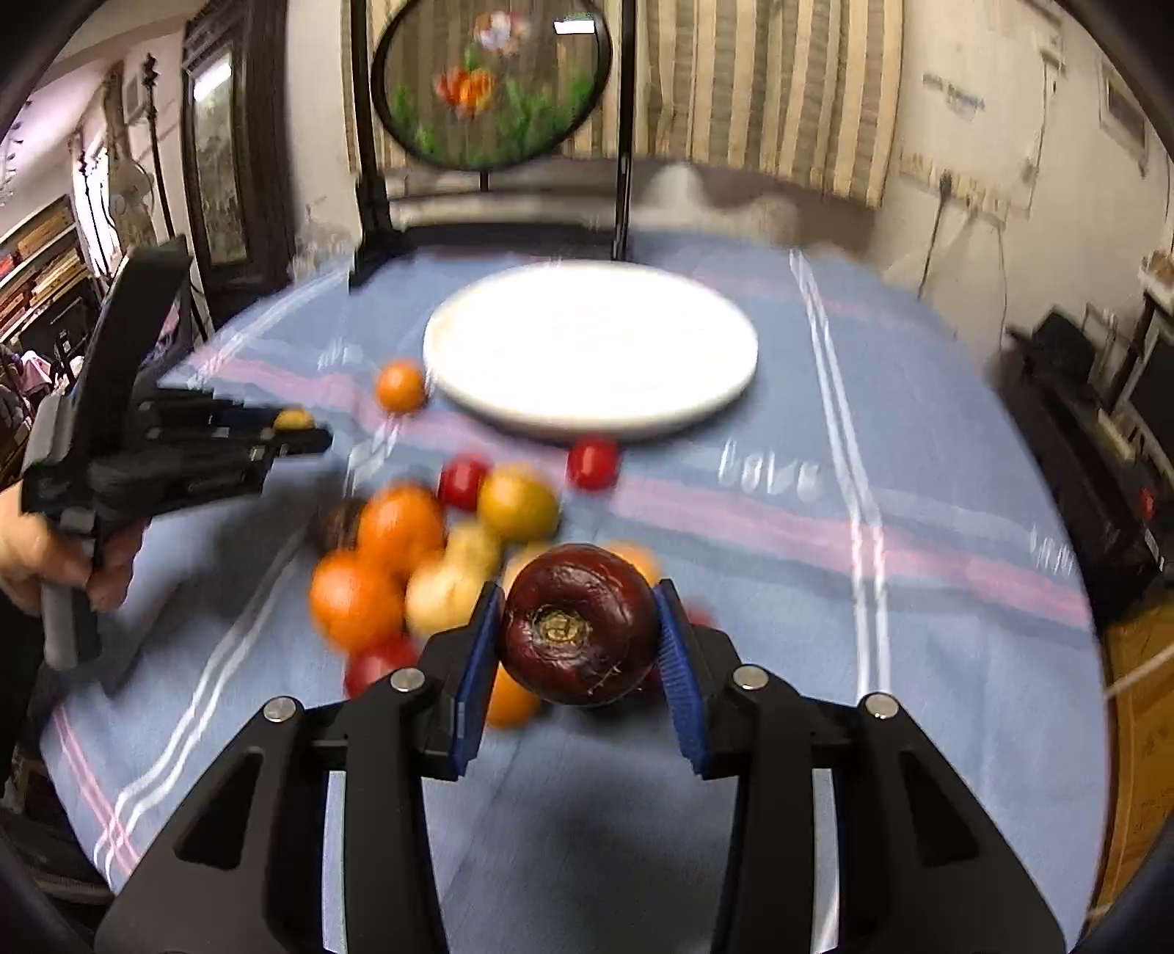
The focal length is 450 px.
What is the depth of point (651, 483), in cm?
25.8
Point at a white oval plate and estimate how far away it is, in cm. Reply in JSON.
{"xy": [617, 349], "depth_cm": 35.7}
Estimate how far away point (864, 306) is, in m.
0.425
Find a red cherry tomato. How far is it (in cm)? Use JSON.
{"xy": [593, 465], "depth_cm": 24.4}
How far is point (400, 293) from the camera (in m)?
0.462
